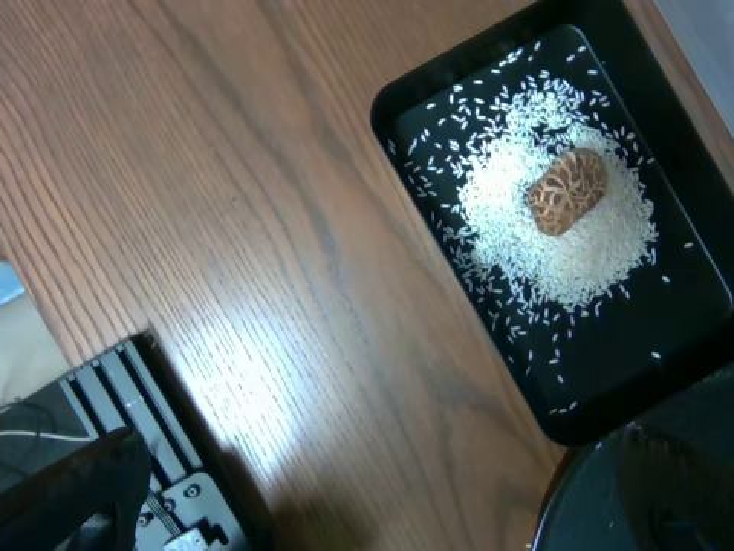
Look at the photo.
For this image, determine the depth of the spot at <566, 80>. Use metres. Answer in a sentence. The distance between the lens and the spot at <566, 80> is 0.357 m.
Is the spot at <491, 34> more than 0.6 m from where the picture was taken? No.
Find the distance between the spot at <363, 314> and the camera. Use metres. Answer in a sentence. The depth of the spot at <363, 314> is 0.365 m.
